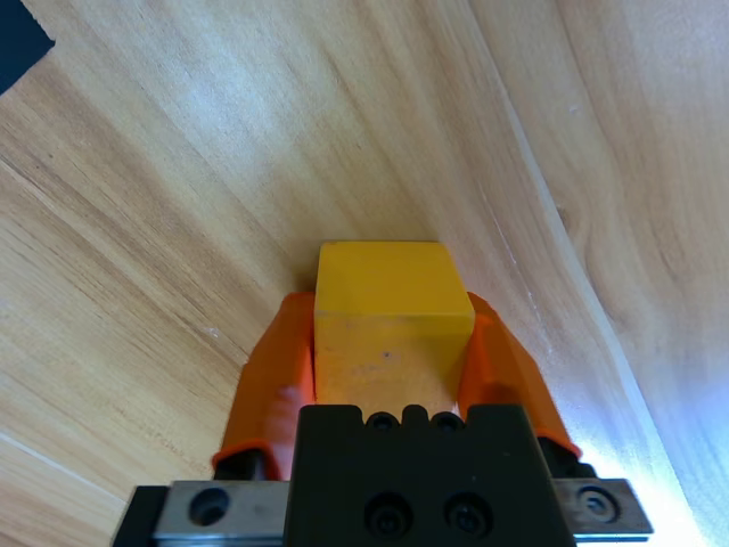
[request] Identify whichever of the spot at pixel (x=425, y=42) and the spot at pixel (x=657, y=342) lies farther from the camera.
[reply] The spot at pixel (x=657, y=342)
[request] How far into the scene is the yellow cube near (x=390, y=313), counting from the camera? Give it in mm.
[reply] 114 millimetres
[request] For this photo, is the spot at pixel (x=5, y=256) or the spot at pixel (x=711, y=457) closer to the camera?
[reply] The spot at pixel (x=5, y=256)
